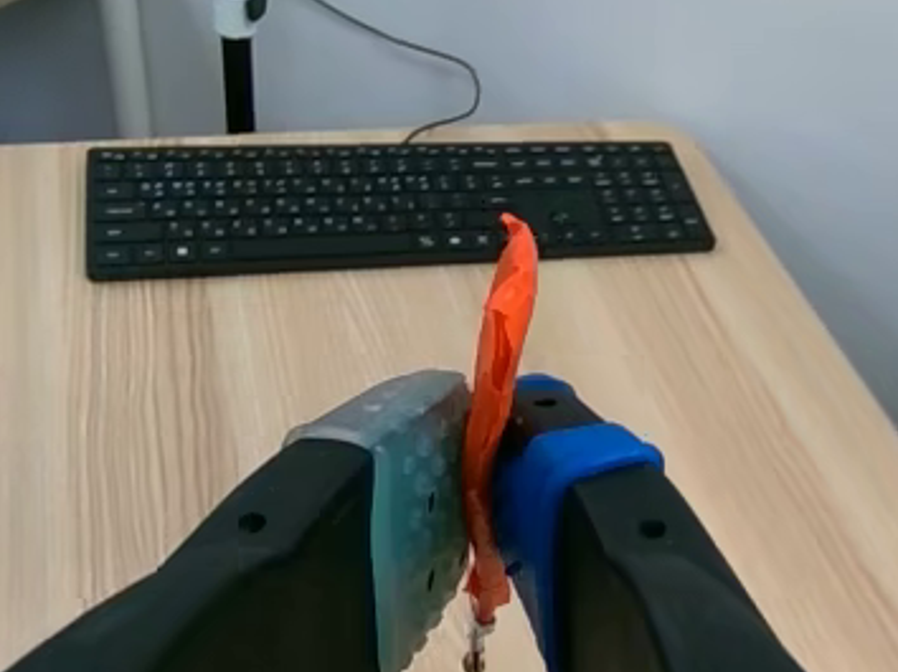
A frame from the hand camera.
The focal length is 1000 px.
Please say whether the orange tag at 493,419 appears left or right of the keyboard at 176,211 in the photo.
Right.
hey, quick one: if someone slid the orange tag at 493,419 over to the keyboard at 176,211, would it be getting closer to the camera or farther from it?
Farther.
Tell me if the keyboard at 176,211 is up or down from the orange tag at 493,419 in this photo.
Up.
